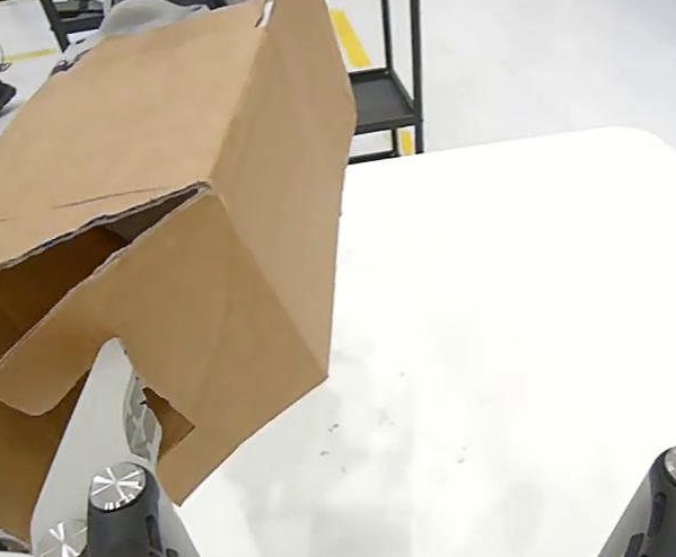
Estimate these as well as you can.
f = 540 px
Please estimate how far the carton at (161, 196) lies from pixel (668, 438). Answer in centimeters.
35.1 centimeters
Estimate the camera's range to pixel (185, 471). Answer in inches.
6.6 inches
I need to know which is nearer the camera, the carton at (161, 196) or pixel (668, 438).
the carton at (161, 196)
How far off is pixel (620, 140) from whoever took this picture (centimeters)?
62.1 centimeters
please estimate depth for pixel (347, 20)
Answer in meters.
3.029 meters
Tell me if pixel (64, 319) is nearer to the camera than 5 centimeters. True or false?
false
